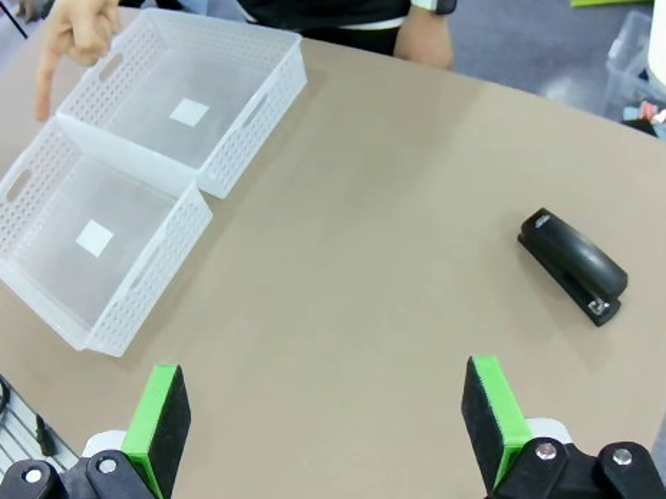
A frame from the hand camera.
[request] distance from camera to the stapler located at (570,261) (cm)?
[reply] 42.4 cm
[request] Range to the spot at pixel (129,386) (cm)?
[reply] 51.6 cm
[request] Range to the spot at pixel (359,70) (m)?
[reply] 0.631 m
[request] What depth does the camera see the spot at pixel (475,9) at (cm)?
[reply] 191.5 cm
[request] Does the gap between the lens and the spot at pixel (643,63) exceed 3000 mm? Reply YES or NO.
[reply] NO
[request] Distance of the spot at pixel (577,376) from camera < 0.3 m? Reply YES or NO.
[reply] NO
